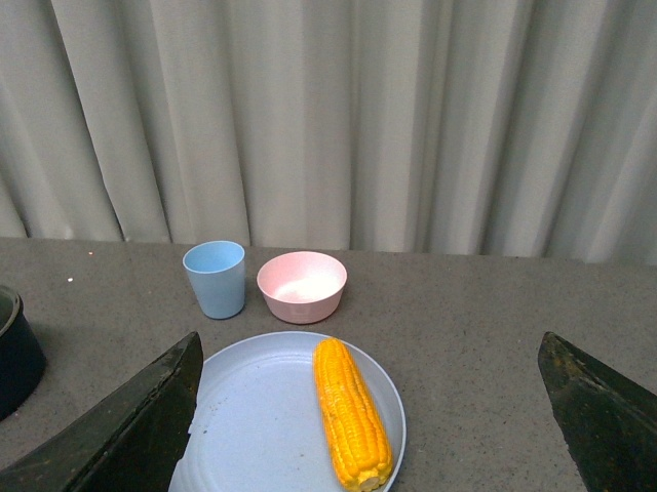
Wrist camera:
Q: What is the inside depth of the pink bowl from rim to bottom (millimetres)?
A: approx. 44 mm
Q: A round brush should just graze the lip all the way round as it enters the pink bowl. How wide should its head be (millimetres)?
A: approx. 112 mm
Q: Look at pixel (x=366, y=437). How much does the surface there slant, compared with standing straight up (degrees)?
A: approx. 86°
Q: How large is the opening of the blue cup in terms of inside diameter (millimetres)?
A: approx. 70 mm
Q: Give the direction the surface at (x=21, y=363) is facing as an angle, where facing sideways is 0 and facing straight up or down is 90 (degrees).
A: approx. 5°
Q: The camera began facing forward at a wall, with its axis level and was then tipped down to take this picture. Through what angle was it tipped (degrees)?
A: approx. 30°
